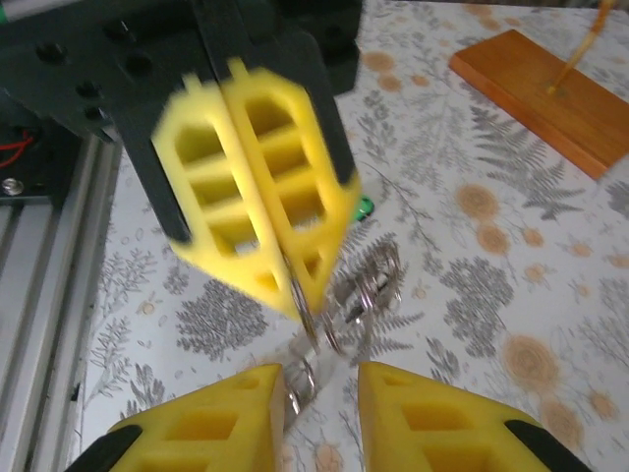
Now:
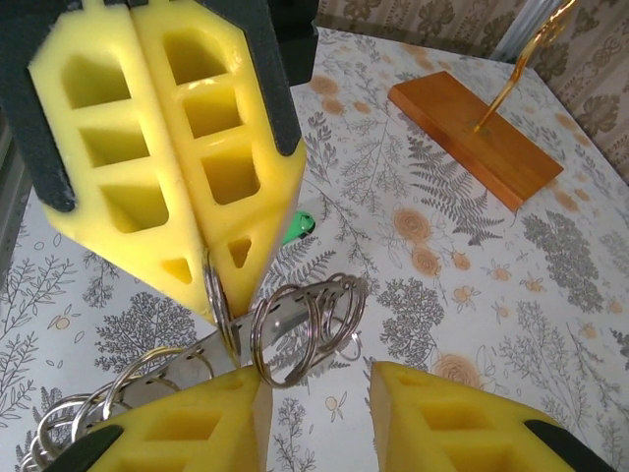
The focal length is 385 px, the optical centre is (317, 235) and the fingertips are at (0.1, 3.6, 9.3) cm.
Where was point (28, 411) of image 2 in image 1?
[126, 384]
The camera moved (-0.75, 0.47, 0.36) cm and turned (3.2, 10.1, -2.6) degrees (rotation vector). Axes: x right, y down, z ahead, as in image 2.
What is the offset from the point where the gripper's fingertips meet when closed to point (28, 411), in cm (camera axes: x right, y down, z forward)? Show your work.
In image 1: (126, 384)
Lens distortion: small, but there's too little parallax to triangulate reliably
Estimated depth ~ 21.0 cm
Right of the camera ~ -16.0 cm
Down from the camera ~ 9.7 cm
From the fingertips = (right, down, depth) - fingertips = (-16.0, 9.7, 21.0) - (0.1, 3.6, 9.3) = (-16.1, 6.1, 11.7) cm
Is that point where the fingertips would close? no
